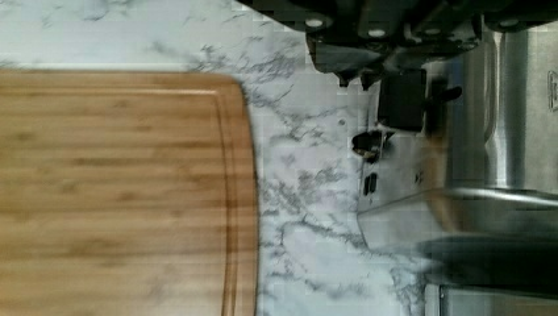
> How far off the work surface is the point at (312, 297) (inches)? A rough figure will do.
0 inches.
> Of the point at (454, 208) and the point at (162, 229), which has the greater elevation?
The point at (454, 208).
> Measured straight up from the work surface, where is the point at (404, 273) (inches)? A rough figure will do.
0 inches.
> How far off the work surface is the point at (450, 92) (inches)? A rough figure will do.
6 inches.
